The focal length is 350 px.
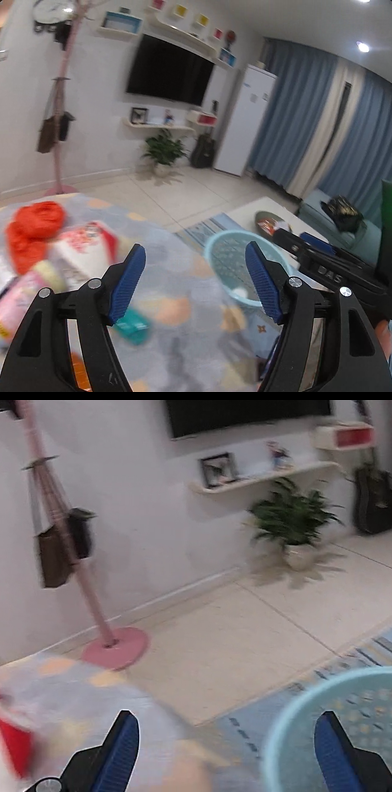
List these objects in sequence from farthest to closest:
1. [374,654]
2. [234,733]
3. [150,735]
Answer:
[374,654] > [234,733] > [150,735]

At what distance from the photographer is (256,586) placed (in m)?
2.00

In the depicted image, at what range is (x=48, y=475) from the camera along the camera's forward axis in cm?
134.6

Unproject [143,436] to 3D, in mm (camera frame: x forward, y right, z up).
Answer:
(1647, -278, 812)

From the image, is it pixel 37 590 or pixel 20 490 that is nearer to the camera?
pixel 20 490

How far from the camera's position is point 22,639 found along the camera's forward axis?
5.849ft

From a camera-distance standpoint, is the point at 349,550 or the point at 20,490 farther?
the point at 349,550

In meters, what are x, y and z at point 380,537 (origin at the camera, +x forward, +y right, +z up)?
(2.238, 1.291, 0.449)

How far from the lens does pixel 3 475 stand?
4.780ft

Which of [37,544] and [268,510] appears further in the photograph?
[268,510]

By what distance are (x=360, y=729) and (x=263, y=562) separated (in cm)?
180.4

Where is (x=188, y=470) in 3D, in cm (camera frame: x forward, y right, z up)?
(179.9, -4.6, 67.6)

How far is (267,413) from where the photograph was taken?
5.778 ft

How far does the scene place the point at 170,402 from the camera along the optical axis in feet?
5.14

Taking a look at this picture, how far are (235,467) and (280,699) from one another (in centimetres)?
148.3

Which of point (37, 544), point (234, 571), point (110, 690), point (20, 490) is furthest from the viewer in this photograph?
point (234, 571)

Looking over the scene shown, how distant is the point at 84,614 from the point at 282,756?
1683 millimetres

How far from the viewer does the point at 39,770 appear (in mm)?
281

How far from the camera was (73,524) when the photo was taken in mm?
1441

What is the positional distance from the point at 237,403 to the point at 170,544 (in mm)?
862

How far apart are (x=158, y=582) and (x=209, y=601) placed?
309 mm

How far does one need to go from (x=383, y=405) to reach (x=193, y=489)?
1621 mm

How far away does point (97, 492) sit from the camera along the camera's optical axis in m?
1.67
